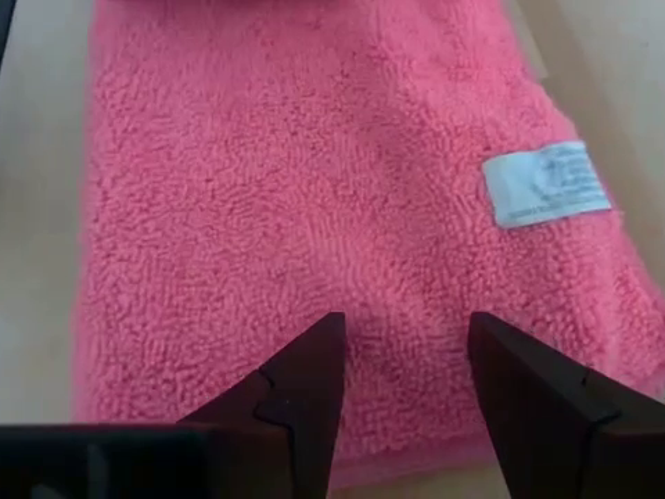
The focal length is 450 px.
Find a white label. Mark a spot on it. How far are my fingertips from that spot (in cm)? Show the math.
Where the fingertips would meet: at (417, 328), depth ≈ 10.9 cm
White label: at (545, 183), depth ≈ 11.4 cm
Ahead = object depth - fingertip depth = 11.4 - 10.9 = 0.5 cm
Right of the fingertips ≈ 3.3 cm
Down from the fingertips ≈ -3.6 cm
Total distance = √(ahead² + right² + down²) = √(0.5² + 3.3² + (-3.6)²) = 4.9 cm
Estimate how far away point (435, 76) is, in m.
0.131
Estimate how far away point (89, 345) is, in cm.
11.1
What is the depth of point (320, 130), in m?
0.131
